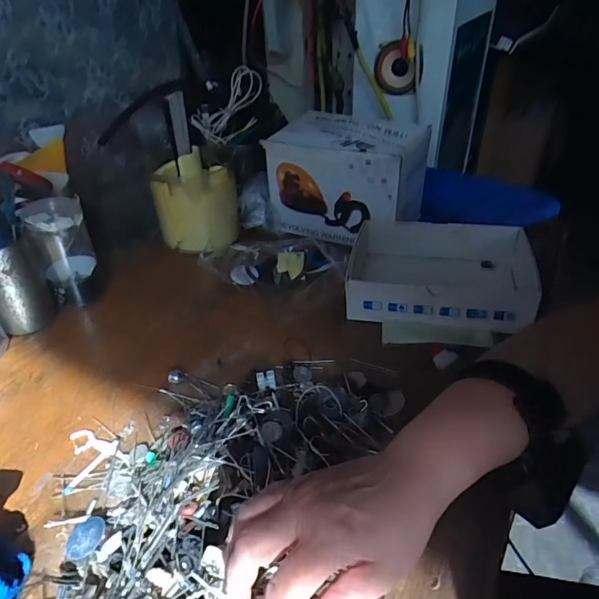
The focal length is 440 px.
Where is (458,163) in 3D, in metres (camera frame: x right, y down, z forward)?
(0.364, -0.311, 1.016)

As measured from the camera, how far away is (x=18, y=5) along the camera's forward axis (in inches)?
22.90

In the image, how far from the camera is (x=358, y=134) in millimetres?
630

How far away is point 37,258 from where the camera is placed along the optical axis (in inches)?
20.62

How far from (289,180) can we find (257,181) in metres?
0.060

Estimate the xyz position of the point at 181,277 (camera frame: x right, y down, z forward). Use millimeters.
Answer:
(-167, -31, 629)

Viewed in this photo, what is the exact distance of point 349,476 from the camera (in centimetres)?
27.0

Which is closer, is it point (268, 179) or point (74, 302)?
point (74, 302)

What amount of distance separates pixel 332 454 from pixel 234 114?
51.6 cm

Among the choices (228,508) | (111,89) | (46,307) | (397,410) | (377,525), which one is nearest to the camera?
(377,525)

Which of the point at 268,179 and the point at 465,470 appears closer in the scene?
the point at 465,470

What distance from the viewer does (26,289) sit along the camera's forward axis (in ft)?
1.653

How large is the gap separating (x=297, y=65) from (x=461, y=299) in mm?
502

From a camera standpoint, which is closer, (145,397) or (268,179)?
(145,397)

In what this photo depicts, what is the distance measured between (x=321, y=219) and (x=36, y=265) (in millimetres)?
373

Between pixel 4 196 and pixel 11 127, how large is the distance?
0.202 meters

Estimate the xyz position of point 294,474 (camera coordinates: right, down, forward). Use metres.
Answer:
(-0.004, 0.140, 0.356)

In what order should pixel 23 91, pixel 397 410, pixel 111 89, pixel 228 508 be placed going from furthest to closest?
pixel 111 89 → pixel 23 91 → pixel 397 410 → pixel 228 508

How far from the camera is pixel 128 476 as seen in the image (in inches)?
14.46

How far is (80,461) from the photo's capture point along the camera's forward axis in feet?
1.269

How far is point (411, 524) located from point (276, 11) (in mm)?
730

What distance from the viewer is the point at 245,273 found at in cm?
59.2

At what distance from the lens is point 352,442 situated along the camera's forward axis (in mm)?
375
